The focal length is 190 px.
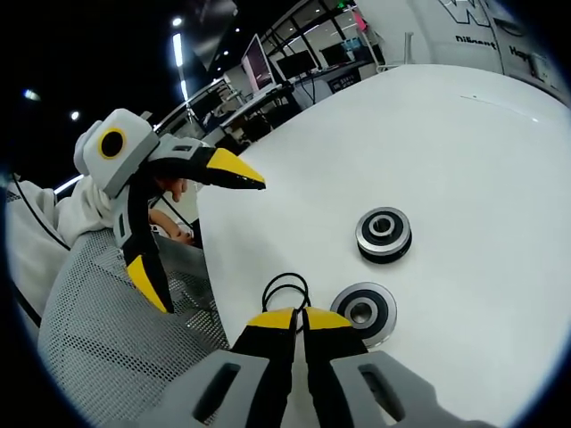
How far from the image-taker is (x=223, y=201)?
34.3cm

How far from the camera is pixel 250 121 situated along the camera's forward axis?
10.497 ft

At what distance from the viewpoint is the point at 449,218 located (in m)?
0.117

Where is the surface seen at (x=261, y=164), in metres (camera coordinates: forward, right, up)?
(0.375, -0.067, 0.114)

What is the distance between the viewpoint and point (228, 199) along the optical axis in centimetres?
33.9

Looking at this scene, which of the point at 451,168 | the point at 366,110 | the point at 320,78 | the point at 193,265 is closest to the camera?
the point at 451,168

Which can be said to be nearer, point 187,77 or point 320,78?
point 320,78

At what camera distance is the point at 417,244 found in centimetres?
12.1

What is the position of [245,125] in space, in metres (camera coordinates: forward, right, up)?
(3.250, -0.933, 1.821)

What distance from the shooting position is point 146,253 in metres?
0.112

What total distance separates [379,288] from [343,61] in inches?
126.38

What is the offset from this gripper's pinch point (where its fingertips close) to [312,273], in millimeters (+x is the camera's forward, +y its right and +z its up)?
(28, 11, 17)

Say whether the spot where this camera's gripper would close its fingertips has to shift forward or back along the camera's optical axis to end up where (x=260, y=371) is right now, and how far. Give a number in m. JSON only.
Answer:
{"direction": "back", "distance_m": 0.080}

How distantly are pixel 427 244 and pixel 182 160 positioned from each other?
0.676 ft

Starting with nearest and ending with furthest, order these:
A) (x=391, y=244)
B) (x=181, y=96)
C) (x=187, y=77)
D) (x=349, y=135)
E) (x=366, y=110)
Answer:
(x=391, y=244) < (x=349, y=135) < (x=366, y=110) < (x=187, y=77) < (x=181, y=96)

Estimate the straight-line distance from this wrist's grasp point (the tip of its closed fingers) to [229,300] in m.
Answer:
0.088

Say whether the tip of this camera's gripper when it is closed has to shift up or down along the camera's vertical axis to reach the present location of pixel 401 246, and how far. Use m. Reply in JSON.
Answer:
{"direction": "up", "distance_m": 0.043}

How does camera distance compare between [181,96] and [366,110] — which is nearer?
[366,110]

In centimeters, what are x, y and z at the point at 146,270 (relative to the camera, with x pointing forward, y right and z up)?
(10.1, -10.5, -3.6)

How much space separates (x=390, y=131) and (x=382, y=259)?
0.715 ft

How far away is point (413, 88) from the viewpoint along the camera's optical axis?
33.1cm

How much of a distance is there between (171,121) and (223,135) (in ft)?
6.962

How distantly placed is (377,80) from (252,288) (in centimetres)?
76.0

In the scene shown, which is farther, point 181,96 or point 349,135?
point 181,96

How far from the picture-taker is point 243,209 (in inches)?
11.12

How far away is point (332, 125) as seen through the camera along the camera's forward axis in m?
0.352

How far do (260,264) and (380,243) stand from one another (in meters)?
0.120
